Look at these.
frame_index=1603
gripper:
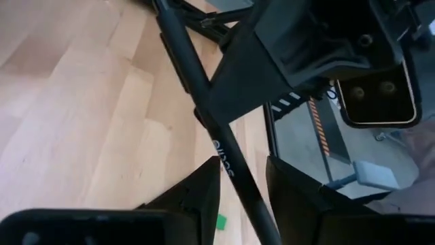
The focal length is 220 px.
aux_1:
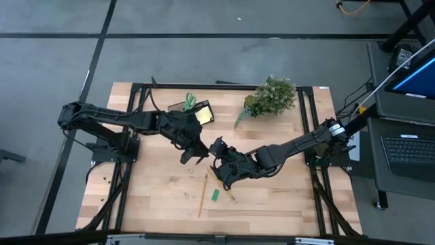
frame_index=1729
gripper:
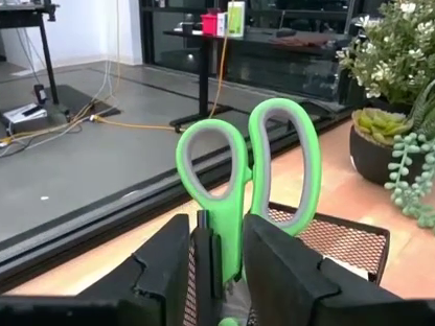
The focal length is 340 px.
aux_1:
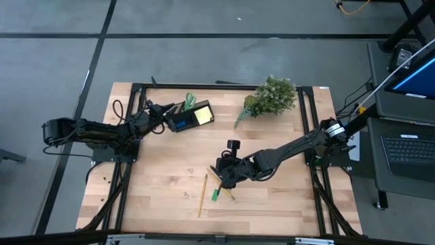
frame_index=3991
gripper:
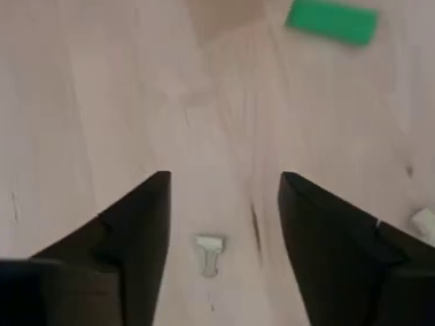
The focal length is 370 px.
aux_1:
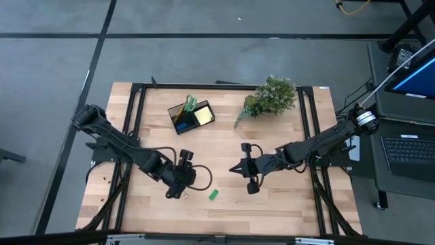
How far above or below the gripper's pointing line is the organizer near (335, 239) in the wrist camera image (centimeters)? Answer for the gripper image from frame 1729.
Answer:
Down 8.9 centimeters
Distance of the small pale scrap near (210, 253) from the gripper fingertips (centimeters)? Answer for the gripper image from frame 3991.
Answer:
12.5 centimeters
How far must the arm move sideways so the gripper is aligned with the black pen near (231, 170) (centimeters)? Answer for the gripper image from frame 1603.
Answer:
Left 0.4 centimeters
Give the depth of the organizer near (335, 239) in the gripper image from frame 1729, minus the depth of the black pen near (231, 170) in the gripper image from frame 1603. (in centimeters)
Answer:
16.6 centimeters
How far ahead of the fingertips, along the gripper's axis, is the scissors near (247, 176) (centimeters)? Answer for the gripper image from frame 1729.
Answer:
6.8 centimeters
